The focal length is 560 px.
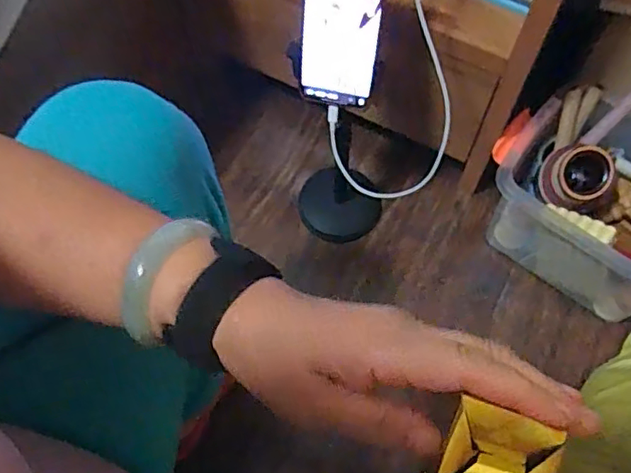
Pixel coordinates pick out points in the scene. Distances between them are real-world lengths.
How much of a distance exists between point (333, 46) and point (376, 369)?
441mm

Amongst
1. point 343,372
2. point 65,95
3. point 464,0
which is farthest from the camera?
point 464,0

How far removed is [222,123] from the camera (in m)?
0.931

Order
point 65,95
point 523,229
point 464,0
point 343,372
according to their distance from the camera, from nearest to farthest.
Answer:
1. point 343,372
2. point 65,95
3. point 464,0
4. point 523,229

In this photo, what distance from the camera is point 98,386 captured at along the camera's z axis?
1.367 feet

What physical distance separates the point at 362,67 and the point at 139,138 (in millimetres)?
284

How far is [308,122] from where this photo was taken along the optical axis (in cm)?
90.4

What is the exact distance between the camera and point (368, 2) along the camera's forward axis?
56.1 cm

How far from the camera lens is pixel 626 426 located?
1.849 ft

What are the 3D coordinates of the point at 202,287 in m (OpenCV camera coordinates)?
(-0.053, 0.026, 0.265)

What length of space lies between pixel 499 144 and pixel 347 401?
57.1 centimetres

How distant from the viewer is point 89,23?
82.9 centimetres

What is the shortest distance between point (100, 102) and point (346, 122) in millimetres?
517

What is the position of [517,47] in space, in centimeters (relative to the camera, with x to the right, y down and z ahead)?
(21.0, -18.9, 60.8)

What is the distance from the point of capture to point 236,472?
0.663 meters

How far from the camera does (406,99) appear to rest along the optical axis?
76.0 centimetres

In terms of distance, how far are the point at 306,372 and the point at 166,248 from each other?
3.86 inches

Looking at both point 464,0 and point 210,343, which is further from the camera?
point 464,0

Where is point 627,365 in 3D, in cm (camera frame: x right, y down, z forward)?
(38.7, 16.1, 65.3)

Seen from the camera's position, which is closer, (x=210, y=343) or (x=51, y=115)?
(x=210, y=343)

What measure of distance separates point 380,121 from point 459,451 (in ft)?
2.142

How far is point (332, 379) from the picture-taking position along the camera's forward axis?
0.222 m

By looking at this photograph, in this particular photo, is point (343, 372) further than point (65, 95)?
No
